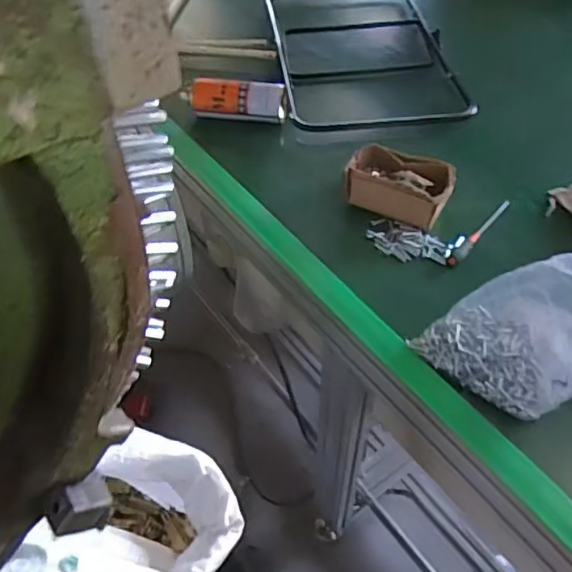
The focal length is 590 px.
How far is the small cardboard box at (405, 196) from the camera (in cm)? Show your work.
Edge pixels: (346, 165), (447, 201)
Real span across the view: about 16.3 cm
Apparent span = sqrt((447 - 346)^2 + (201 - 165)^2) = 107 px
Distance = focal length * real span / apparent span = 590 * 16.3 / 107 = 89.9 cm
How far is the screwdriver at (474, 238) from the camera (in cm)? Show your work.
Edge pixels: (505, 200), (450, 266)
Real span across the view: about 12.9 cm
Apparent span = sqrt((505 - 450)^2 + (266 - 200)^2) = 86 px
Distance = focal length * real span / apparent span = 590 * 12.9 / 86 = 88.5 cm
